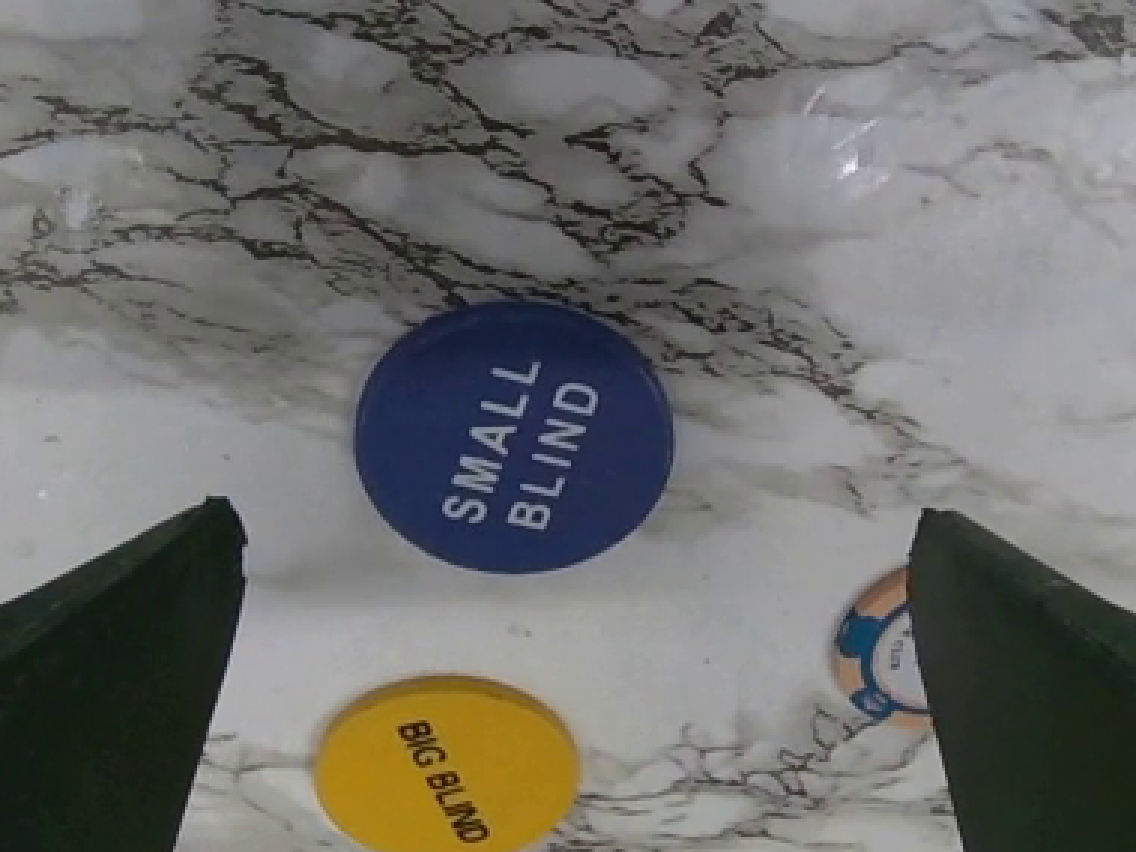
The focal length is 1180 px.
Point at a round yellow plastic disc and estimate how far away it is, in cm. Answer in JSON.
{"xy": [446, 769], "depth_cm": 21.1}
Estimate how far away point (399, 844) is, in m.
0.22
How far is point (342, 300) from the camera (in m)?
0.16
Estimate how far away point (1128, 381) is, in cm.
18.1
